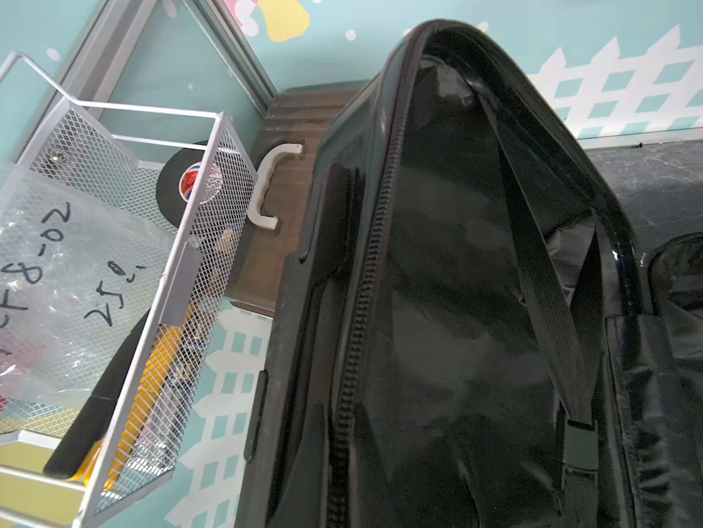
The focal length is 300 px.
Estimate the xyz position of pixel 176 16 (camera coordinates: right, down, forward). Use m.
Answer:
(-0.227, -0.299, 0.360)

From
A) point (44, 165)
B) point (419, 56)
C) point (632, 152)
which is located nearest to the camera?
point (419, 56)

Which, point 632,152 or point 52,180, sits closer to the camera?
point 52,180

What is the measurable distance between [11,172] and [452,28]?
0.850 feet

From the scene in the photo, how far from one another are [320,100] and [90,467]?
0.47 meters

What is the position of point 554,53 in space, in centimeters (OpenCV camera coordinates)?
(27.5, -26.9, 41.5)

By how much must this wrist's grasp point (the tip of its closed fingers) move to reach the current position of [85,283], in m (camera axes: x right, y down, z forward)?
(-0.178, -0.036, 0.095)

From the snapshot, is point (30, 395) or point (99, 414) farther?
point (30, 395)

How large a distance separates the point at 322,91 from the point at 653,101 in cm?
49.4

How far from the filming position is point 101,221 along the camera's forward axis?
20.1cm

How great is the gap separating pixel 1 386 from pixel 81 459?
0.294 feet

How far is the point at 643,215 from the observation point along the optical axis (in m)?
0.46

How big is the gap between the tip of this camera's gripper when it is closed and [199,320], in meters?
0.17

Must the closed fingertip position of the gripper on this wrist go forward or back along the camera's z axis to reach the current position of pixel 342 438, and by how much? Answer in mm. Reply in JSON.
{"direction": "back", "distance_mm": 23}

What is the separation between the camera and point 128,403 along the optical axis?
0.505 feet

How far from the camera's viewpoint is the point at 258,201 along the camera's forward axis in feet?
1.36

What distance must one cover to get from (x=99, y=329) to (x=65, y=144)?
0.482 feet

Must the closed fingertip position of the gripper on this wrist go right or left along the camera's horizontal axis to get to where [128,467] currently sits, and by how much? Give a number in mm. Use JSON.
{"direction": "left", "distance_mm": 127}

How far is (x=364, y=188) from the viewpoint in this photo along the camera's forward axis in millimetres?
101

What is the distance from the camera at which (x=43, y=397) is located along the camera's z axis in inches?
7.11

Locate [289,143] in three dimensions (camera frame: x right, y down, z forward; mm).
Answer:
(-97, -174, 447)

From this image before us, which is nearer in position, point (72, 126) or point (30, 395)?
point (30, 395)

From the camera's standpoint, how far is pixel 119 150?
25.8 centimetres

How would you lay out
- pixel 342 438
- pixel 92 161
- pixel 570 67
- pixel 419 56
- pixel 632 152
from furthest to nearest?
pixel 632 152 → pixel 570 67 → pixel 92 161 → pixel 419 56 → pixel 342 438

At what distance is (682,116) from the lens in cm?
47.7

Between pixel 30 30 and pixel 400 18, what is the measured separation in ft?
1.31

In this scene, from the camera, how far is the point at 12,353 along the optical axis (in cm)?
16.9
